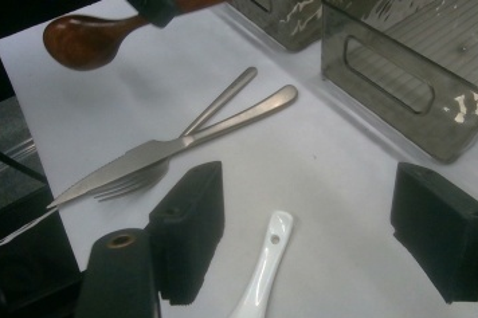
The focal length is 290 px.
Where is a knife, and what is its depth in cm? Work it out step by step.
Position in the image: (152, 150)
Endpoints: (68, 188), (296, 91)
Apparent size = √((296 - 68)² + (188 - 91)²) = 248 px
Actual size ≈ 21.5 cm
Depth = focal length × actual size / apparent size = 290 × 21.5 / 248 = 25.1 cm
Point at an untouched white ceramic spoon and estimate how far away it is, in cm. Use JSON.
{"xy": [269, 259], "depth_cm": 19.8}
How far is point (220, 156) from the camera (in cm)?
25.2
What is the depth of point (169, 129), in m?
0.27
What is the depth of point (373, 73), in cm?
28.6
